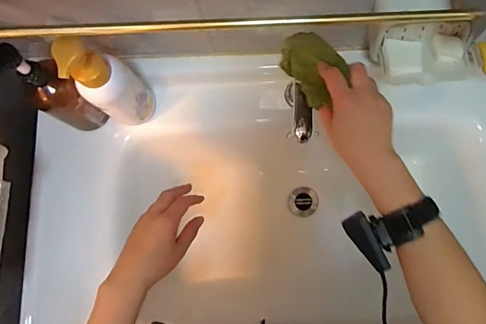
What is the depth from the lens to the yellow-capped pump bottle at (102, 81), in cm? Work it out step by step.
Edges: (50, 45), (154, 113)
Actual size across the line of sight ≈ 18.2 cm
Apparent size = sqrt((154 - 50)^2 + (113 - 45)^2) = 124 px
Focal length ≈ 380 px
Depth = focal length * actual size / apparent size = 380 * 18.2 / 124 = 55.8 cm
